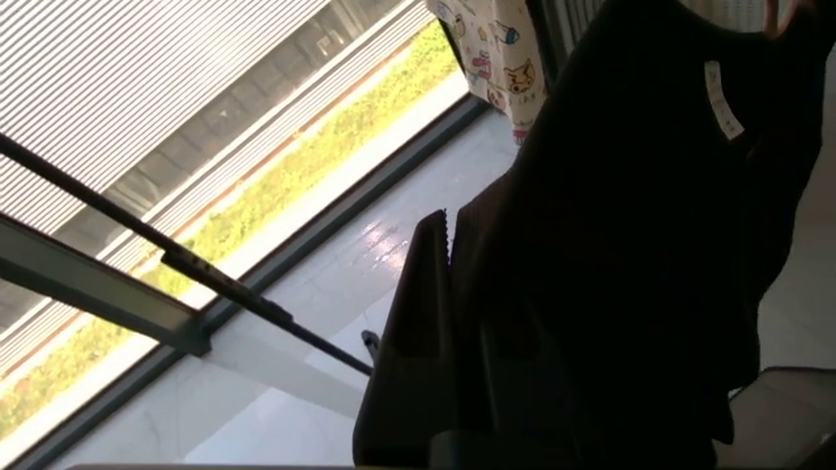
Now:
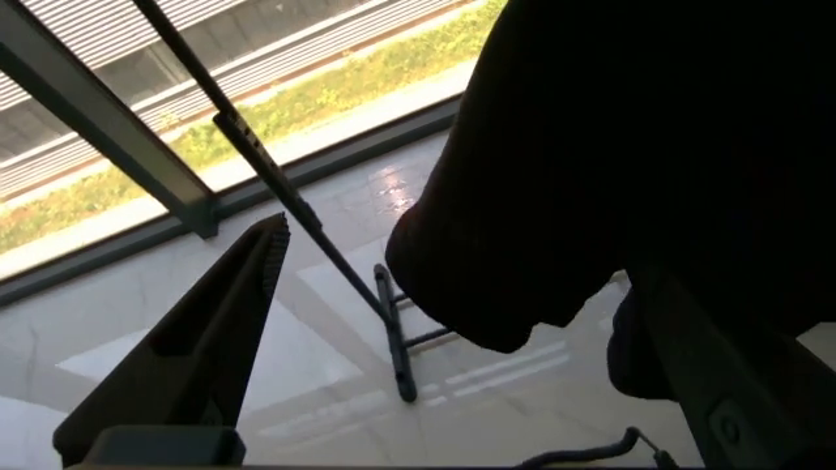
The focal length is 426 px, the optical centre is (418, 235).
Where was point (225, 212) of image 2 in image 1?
[213, 325]
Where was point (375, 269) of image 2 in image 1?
[363, 336]
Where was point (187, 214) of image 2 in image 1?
[177, 340]
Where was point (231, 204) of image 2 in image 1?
[217, 316]
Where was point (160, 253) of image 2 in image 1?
[163, 383]
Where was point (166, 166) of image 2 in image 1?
[147, 302]
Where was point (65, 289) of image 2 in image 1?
[81, 447]
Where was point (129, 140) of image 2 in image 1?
[106, 288]
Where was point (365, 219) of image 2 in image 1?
[343, 291]
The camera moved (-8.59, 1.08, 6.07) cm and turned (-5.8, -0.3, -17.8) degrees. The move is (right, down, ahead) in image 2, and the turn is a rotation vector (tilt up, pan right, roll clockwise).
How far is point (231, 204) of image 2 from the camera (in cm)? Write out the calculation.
In image 1: (217, 316)
Lens distortion: small
With the camera's turn undone = (217, 316) rotated by (5.8, 0.3, 17.8) degrees = (213, 209)
Shift in x = 213 - 231 = -18 px
Pixels from centre = 213 - 418 = -205 px
Depth = (focal length · move right - pixels from centre · move ahead) / shift = (426 · (-8.59) - (-205) · 6.07) / (-18) = (-3659.34 - (-1244.35)) / (-18) = -2414.99 / (-18) = 134.2 cm
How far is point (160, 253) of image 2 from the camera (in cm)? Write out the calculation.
In image 1: (163, 383)
Lens distortion: small
With the camera's turn undone = (163, 383) rotated by (5.8, 0.3, 17.8) degrees = (145, 255)
Shift in x = 145 - 160 = -15 px
Pixels from centre = 145 - 418 = -273 px
Depth = (focal length · move right - pixels from centre · move ahead) / shift = (426 · (-8.59) - (-273) · 6.07) / (-15) = (-3659.34 - (-1657.11)) / (-15) = -2002.23 / (-15) = 133.5 cm
